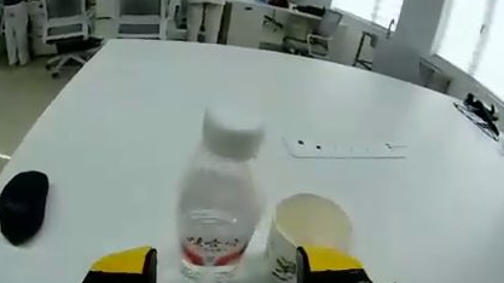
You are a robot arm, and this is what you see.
> Calculate the distance from the pale round lid located at (233, 131) to the paper cup located at (306, 219). Round it.
Looks like 13 cm.
> Let's figure out how wide the pale round lid is. Round it.
3 cm or so.
> Work out how far the black mouse located at (23, 195) is from the camera's viewpoint. Round it.
Around 22 cm.
